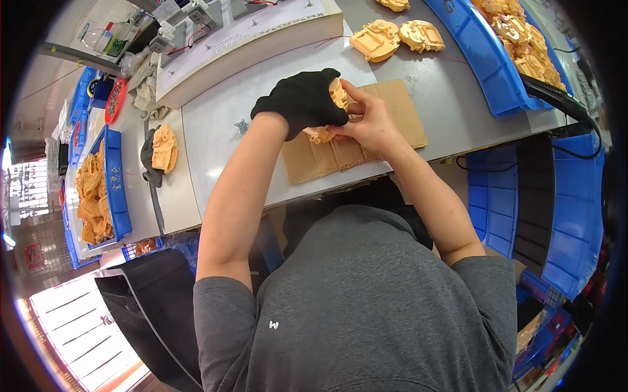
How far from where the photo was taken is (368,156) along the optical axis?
0.999 ft

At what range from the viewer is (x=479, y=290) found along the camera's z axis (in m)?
0.153

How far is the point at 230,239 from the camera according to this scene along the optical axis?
20.3 cm

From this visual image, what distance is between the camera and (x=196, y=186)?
0.360m

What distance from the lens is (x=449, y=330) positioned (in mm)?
118

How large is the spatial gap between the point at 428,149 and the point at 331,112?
0.624 feet

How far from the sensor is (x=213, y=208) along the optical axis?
201 mm

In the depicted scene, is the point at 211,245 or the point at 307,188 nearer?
the point at 211,245

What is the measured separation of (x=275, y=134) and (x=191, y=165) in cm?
27.4

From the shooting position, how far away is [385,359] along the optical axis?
117mm

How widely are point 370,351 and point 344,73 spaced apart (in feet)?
1.267

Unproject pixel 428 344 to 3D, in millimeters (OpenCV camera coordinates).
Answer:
(101, 127, 117)

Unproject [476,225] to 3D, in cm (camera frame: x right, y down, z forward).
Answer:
(97.1, 15.7, 88.5)

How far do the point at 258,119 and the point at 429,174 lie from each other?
218 millimetres

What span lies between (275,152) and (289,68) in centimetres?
22.3

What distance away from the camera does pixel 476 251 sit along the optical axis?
0.221 m

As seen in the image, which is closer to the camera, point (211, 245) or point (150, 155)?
point (211, 245)

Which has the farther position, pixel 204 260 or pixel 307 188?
pixel 307 188

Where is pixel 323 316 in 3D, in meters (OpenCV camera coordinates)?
(0.011, 0.119, 0.177)

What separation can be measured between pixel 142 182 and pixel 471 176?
1.439m

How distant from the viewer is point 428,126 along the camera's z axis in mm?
290
